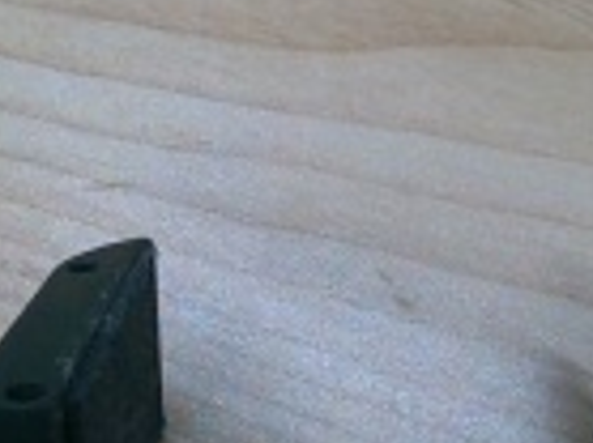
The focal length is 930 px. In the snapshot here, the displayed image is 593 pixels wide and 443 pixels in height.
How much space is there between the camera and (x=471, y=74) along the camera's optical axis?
0.14 meters

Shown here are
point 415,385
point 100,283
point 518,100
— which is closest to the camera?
point 100,283

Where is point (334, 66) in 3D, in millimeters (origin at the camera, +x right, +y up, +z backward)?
(6, 23, -139)

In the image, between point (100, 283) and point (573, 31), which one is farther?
point (573, 31)

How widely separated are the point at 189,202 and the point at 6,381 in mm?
59

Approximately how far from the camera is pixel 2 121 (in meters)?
0.13

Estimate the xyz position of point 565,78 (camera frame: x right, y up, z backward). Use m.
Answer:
(0.039, 0.021, -0.137)

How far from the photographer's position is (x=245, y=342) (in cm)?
11.5

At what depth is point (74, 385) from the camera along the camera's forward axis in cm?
6.9

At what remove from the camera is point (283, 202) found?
12.6 cm

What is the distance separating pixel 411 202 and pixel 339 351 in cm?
2.4

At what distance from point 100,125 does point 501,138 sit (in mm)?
57

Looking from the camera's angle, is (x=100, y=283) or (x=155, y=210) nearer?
(x=100, y=283)

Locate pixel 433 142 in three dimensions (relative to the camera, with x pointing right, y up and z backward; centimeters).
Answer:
(1.9, 1.1, -13.1)

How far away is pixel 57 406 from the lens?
66 millimetres

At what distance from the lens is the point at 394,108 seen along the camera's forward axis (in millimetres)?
134

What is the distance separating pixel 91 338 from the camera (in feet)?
0.25

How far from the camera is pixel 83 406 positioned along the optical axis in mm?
69

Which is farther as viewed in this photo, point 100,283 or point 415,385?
point 415,385

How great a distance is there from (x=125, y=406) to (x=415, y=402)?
0.136 feet

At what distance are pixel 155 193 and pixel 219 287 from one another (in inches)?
0.68

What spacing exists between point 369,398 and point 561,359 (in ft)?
0.08

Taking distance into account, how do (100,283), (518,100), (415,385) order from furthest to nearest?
1. (518,100)
2. (415,385)
3. (100,283)
